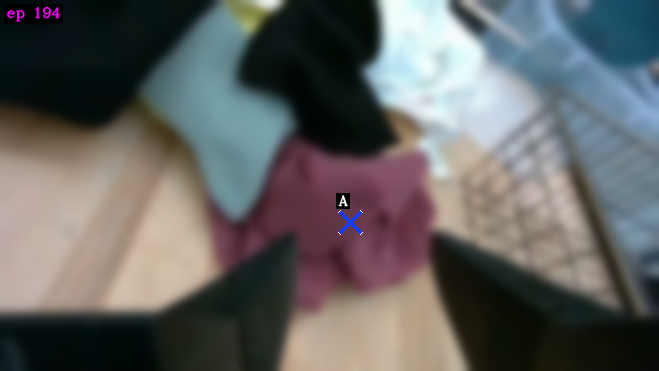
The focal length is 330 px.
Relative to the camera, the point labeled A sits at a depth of 0.195 m.
